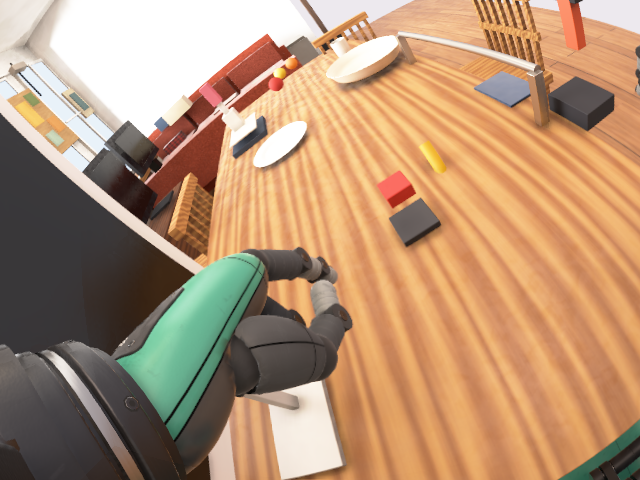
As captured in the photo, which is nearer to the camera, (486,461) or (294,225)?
(486,461)

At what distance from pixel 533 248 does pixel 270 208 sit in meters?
0.723

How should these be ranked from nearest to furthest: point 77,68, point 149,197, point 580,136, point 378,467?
point 378,467 → point 580,136 → point 149,197 → point 77,68

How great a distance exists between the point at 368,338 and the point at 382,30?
16.266 ft

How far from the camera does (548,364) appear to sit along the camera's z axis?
30.3cm

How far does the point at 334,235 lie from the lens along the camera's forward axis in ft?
2.262

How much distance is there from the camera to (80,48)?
129.12 inches

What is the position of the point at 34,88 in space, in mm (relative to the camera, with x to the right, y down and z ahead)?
(-4423, -2347, 2794)

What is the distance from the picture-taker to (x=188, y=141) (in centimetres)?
286.7

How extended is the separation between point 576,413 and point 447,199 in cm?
44.6

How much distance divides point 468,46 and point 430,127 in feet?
0.817

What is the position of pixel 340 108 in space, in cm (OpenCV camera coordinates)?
(7.8, -49.9, 108.0)

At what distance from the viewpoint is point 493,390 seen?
1.086ft

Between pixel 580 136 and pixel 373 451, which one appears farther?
pixel 580 136

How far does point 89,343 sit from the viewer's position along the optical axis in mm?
220

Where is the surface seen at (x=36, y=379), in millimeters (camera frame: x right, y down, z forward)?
(-58, 28, 38)

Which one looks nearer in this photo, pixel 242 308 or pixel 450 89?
pixel 242 308

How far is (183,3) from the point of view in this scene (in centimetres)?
341.7

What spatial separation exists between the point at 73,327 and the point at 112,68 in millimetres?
5658

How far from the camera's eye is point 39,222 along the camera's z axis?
0.730 ft

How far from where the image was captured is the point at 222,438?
293 millimetres

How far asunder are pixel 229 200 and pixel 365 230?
2.234 ft

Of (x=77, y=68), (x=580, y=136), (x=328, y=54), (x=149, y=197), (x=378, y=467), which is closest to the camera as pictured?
(x=378, y=467)
